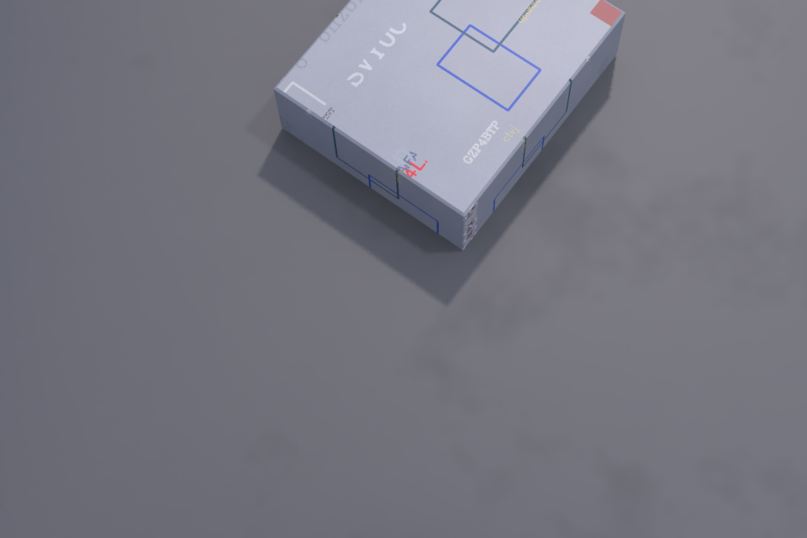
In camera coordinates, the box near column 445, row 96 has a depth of 0.477m.
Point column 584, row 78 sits 0.492m from the camera.
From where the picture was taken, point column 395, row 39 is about 0.485m away.
